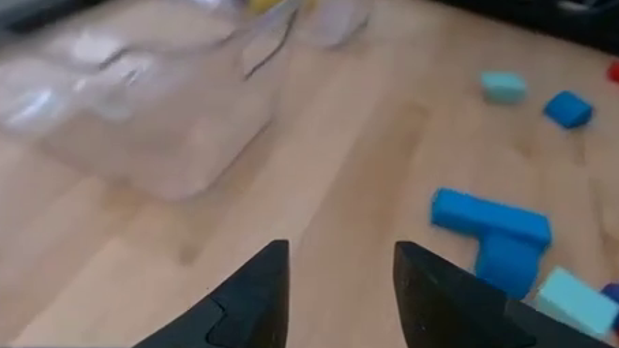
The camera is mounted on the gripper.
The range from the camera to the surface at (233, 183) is 29.1 cm.
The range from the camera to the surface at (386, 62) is 45.9 cm.
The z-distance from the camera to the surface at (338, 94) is 39.6 cm.
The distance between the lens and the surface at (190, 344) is 6.0 cm.
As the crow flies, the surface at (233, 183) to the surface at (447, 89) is 24.9 cm.
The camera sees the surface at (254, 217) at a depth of 27.2 cm.
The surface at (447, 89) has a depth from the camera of 43.4 cm.
